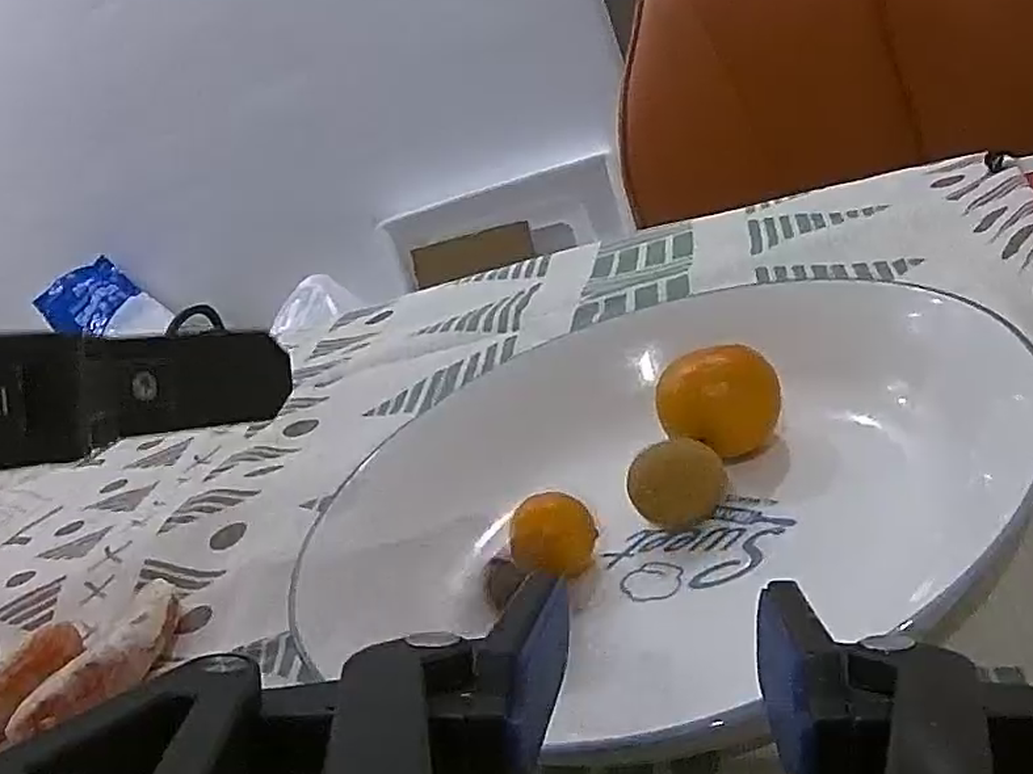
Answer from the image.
A gripper closing on the round fruit at 721,394 needs an opening of about 3.7 cm.
